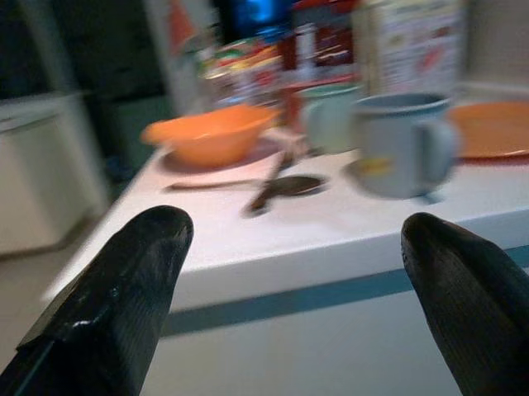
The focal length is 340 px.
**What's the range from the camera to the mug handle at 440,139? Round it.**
Approximately 25 cm.

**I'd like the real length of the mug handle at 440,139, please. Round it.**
around 5 cm

